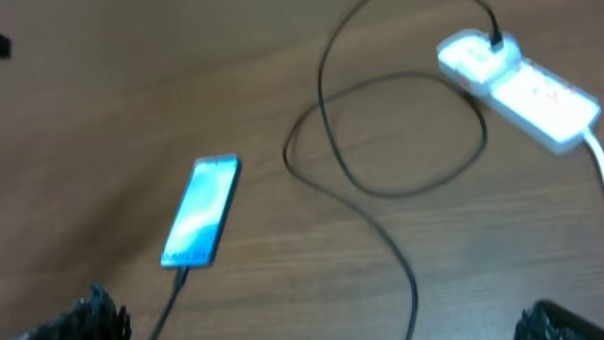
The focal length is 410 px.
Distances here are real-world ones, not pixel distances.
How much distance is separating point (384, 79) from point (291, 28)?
212mm

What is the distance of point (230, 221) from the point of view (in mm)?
516

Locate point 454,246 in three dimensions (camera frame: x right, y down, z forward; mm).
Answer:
(149, 75, 385)

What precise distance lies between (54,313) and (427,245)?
1.550ft

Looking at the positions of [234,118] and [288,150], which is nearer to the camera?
[288,150]

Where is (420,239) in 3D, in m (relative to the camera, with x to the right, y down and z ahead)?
(0.121, 0.070, 0.404)

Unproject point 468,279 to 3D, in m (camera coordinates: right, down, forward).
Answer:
(0.153, 0.101, 0.362)

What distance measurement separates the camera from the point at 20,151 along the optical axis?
84.3cm

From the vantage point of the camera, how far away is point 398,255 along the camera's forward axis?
40.2 centimetres

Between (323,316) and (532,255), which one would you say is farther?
(323,316)

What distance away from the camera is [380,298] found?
0.384 meters

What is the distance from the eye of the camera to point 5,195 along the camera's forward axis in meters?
0.757

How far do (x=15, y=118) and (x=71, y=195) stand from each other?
359mm

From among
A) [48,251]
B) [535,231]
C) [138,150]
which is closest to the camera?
[535,231]

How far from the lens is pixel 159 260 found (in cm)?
52.1

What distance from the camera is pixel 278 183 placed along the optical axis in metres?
0.526

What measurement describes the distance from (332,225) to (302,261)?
2.05 inches

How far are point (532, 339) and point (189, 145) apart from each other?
1.983 feet

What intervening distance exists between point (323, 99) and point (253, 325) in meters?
0.325

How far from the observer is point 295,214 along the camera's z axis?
1.587 ft

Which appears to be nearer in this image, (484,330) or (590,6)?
(484,330)

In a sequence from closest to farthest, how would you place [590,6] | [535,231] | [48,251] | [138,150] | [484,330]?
[484,330], [535,231], [590,6], [48,251], [138,150]

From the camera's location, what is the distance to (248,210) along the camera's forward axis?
51.7 cm
